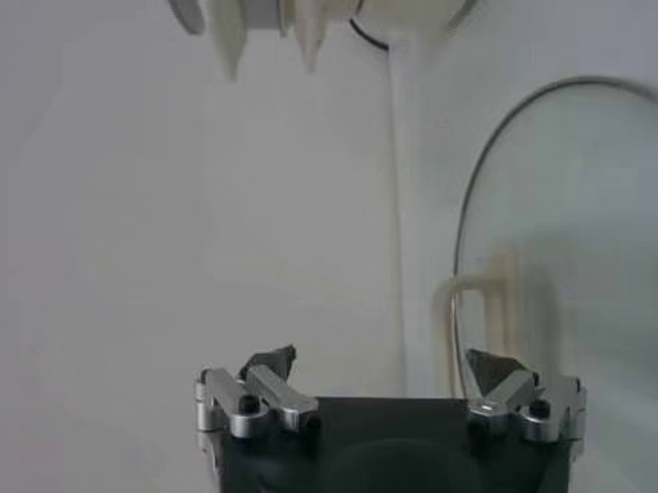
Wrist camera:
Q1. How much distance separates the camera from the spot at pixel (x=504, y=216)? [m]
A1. 0.299

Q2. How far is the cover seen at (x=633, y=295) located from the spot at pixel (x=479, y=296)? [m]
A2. 0.149

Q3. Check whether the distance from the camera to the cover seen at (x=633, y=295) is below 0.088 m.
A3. no

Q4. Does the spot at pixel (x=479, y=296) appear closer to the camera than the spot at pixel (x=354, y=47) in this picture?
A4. yes

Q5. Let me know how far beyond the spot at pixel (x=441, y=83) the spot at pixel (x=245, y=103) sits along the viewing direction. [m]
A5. 0.196

